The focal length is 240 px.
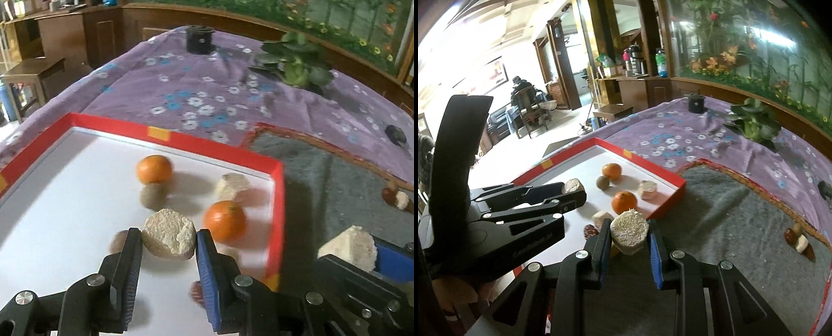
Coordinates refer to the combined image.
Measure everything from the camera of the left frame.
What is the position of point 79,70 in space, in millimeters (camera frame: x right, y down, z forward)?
(-675, -549, 1096)

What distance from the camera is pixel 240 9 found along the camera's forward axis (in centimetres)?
112.7

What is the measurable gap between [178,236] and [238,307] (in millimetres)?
53

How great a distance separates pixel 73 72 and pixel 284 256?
136.0 centimetres

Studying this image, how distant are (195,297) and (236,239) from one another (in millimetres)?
56

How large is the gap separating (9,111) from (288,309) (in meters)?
1.921

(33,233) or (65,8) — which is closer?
(33,233)

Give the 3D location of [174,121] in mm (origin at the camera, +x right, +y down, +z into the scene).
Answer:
(-43, -62, 313)

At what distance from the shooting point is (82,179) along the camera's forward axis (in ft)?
0.698

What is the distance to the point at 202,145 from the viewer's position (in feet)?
0.816

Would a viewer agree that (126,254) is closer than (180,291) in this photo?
Yes

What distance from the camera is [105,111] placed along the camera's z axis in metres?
0.312

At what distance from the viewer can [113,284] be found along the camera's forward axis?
2.78 inches

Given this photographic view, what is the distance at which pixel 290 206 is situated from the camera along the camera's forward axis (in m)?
0.237

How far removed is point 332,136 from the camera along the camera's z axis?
1.159ft

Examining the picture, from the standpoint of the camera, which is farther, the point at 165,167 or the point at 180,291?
the point at 165,167

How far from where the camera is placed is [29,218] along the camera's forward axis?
0.551 ft
